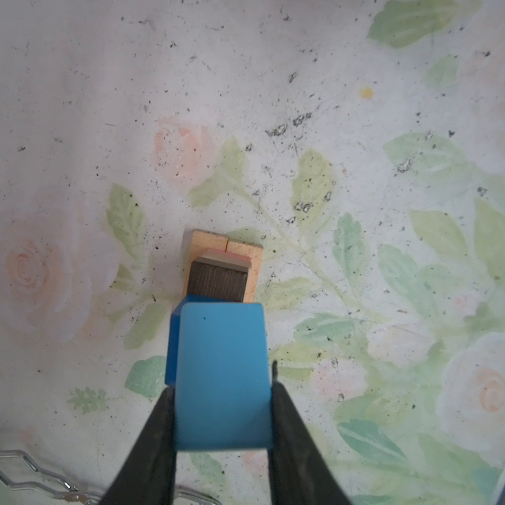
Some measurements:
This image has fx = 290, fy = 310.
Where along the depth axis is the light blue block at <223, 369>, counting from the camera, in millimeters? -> 87
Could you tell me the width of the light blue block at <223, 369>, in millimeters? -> 28
